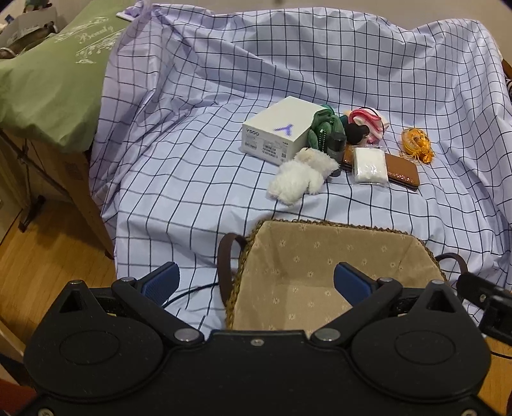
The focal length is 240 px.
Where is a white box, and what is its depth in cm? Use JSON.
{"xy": [278, 131], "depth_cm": 35.9}
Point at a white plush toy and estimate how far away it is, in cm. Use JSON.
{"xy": [300, 177], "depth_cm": 32.3}
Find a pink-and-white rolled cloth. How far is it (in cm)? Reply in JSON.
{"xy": [368, 123], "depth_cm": 43.7}
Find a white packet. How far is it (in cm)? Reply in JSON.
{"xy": [368, 164], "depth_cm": 33.6}
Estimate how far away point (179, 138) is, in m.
0.42
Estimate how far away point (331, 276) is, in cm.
31.7
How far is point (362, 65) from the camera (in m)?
0.47
